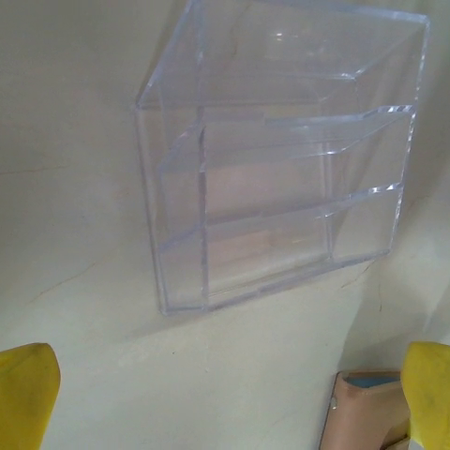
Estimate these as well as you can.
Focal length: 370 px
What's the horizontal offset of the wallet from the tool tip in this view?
right 86 mm

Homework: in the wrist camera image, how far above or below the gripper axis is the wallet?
down 129 mm

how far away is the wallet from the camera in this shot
224 mm

